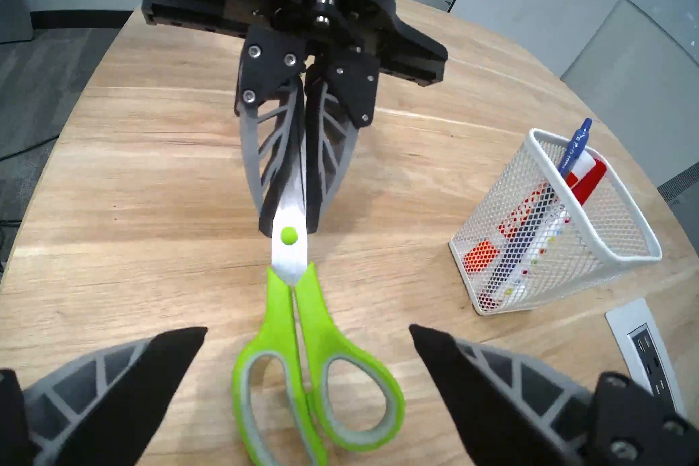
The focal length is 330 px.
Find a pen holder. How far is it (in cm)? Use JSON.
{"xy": [529, 247], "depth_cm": 18.9}
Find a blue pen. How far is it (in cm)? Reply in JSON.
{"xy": [576, 145], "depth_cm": 18.9}
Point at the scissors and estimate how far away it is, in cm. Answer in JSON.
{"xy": [289, 273], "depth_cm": 15.4}
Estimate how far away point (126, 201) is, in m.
0.21
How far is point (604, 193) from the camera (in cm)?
20.8
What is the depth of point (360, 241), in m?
0.24
